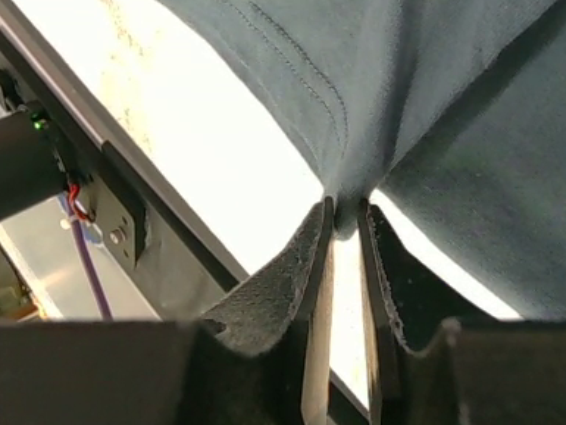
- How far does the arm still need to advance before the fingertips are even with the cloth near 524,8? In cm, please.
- 0.8 cm
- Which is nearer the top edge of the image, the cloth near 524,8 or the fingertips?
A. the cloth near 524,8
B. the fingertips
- A
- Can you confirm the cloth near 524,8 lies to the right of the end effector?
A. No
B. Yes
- B
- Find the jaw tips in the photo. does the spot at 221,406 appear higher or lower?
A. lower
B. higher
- A
